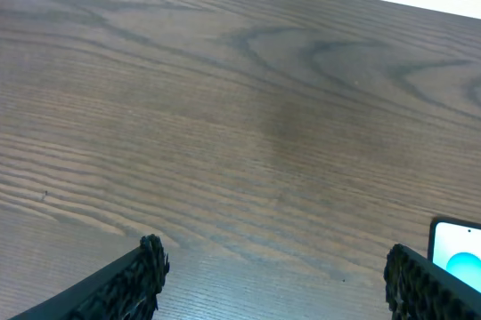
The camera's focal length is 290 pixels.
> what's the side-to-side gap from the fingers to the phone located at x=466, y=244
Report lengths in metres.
0.200 m to the right.
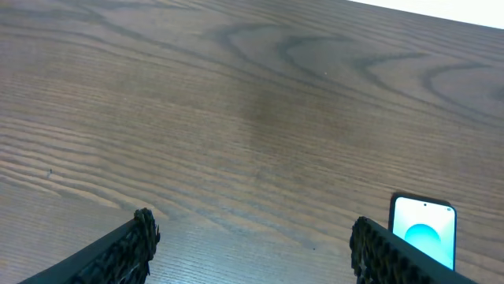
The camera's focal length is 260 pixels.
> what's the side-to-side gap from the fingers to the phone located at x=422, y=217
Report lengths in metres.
0.200 m to the right.
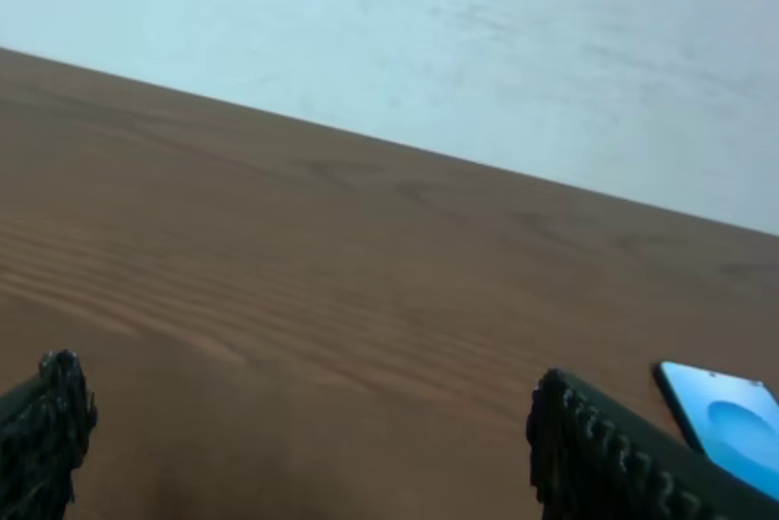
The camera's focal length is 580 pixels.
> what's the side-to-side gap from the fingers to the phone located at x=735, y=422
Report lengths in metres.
0.255 m to the right.
